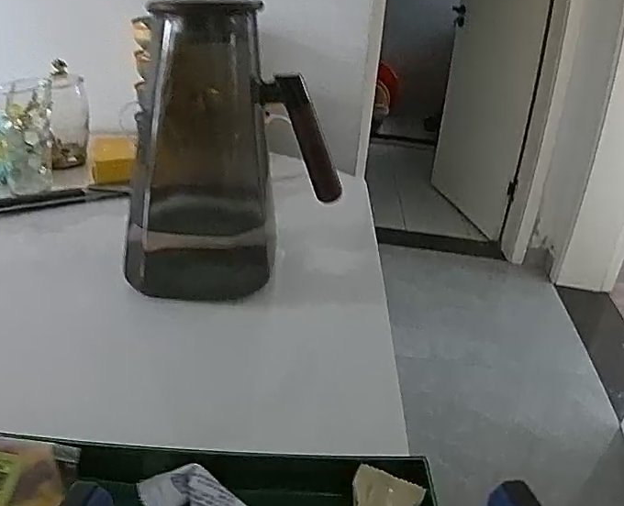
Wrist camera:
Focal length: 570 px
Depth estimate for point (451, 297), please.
about 2.01 meters

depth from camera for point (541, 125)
about 2.11 meters

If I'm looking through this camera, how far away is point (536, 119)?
about 2.15 meters

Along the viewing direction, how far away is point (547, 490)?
about 1.24 meters

